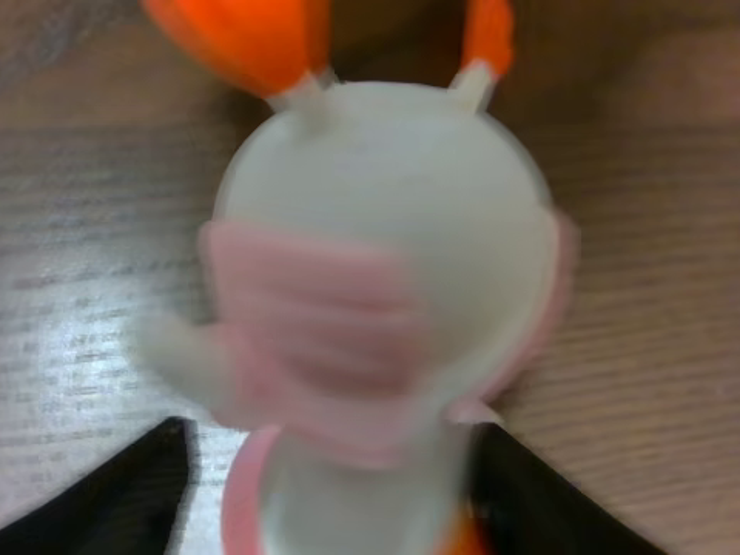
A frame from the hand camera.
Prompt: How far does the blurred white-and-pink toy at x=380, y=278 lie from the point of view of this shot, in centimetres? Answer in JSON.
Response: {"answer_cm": 9.5}

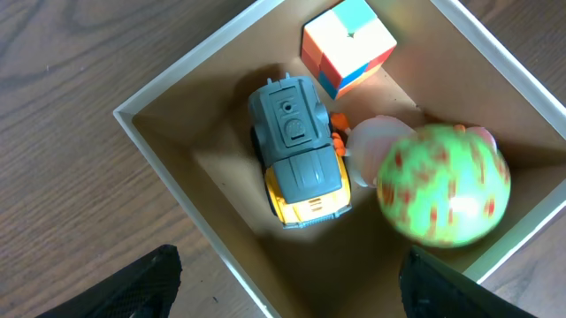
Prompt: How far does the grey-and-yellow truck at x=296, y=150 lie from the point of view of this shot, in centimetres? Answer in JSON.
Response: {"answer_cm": 17.7}

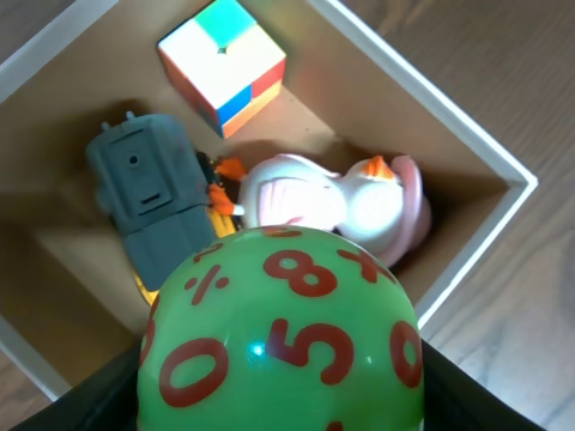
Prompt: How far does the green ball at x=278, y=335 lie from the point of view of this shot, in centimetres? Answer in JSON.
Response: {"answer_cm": 6.5}

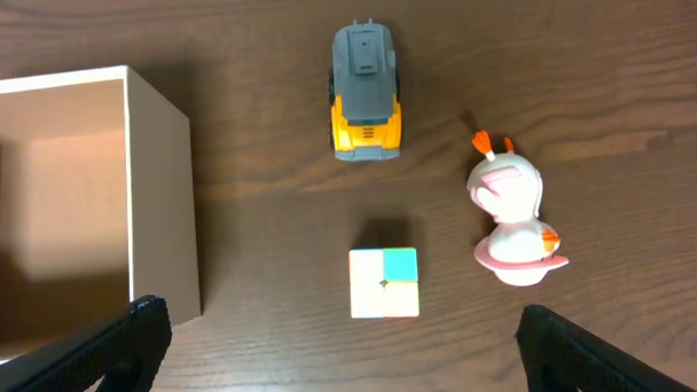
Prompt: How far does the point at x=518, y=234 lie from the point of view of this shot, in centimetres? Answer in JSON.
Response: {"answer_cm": 28.7}

